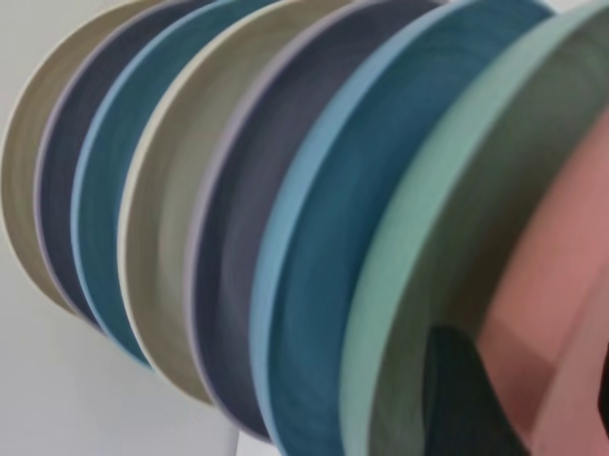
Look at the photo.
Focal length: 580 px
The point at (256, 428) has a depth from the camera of 22.6 centimeters.
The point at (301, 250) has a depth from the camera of 16.9 centimeters.
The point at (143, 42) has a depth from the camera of 25.4 centimeters.
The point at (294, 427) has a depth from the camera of 18.7 centimeters.
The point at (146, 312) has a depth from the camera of 22.6 centimeters.
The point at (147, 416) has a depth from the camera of 44.4 centimeters.
